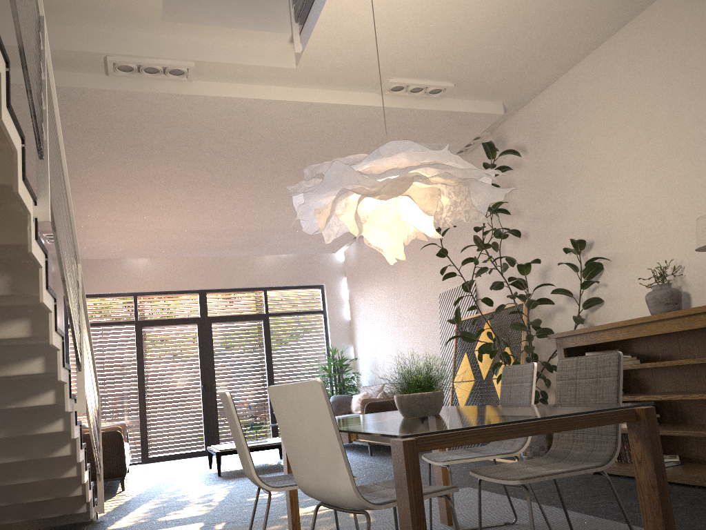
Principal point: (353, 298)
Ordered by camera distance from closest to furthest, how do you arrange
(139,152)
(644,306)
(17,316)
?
(17,316)
(644,306)
(139,152)

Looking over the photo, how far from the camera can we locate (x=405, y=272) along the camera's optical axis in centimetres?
922

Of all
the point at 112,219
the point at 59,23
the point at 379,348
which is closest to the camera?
the point at 59,23

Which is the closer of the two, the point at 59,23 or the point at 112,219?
the point at 59,23

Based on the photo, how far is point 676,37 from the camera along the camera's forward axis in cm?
449

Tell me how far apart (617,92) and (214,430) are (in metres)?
8.27

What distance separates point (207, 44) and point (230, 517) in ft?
12.2

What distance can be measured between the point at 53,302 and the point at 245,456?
1.36 m

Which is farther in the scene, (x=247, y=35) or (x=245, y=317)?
(x=245, y=317)

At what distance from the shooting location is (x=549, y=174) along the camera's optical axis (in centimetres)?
592

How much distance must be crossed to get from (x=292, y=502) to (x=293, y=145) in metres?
4.00

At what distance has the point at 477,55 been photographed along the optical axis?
517cm

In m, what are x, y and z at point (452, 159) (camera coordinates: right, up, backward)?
(0.46, 0.64, -2.79)

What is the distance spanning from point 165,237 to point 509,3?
6.30m

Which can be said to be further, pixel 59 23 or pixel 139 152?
pixel 139 152

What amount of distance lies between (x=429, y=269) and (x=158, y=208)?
3696 millimetres

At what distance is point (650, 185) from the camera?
4.78 m

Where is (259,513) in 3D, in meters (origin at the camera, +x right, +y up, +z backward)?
(-0.72, -1.66, -4.71)

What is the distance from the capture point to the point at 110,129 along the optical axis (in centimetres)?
556

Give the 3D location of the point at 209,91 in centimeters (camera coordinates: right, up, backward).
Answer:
(-121, 174, -514)

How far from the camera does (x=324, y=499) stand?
229 cm

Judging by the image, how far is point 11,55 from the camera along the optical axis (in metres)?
4.51

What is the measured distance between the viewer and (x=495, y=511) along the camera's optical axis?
3923 millimetres
